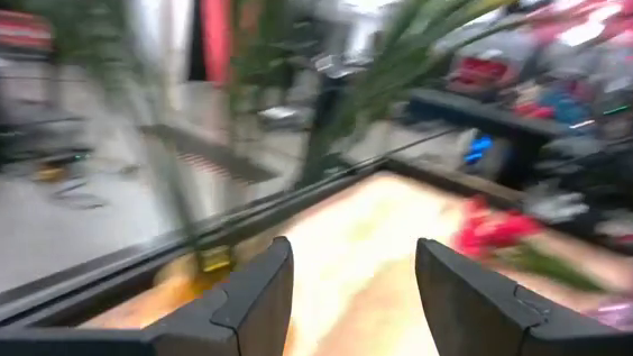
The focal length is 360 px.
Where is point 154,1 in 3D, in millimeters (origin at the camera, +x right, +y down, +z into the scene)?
(-2173, -2359, 4951)

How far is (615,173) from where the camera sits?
1.858ft

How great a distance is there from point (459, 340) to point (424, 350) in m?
0.232

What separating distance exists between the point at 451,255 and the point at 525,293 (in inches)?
0.90

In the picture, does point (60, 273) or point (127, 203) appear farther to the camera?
point (127, 203)

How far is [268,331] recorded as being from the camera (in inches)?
3.01

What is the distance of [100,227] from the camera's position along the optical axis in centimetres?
178.2

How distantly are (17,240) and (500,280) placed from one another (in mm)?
2019

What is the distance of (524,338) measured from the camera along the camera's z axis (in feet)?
0.185

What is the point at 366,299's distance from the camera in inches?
12.92

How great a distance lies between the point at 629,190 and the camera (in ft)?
1.845

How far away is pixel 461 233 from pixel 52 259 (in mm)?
1669

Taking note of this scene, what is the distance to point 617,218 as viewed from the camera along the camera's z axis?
1.914 ft

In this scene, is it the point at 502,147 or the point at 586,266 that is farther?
the point at 502,147

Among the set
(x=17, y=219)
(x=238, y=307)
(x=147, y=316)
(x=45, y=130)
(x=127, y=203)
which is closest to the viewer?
(x=238, y=307)

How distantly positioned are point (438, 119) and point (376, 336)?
32.15 inches

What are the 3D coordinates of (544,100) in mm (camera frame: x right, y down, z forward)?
(634, -215, 996)

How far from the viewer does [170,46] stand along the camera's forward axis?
5.151 metres

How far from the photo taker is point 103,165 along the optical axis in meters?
2.421

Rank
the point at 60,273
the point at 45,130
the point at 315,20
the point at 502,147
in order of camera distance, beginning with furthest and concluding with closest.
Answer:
the point at 315,20
the point at 45,130
the point at 60,273
the point at 502,147

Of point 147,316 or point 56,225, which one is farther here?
point 56,225

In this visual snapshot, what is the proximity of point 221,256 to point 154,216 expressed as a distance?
1.835 meters

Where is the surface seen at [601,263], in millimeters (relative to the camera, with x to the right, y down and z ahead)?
(424, 127, 524)
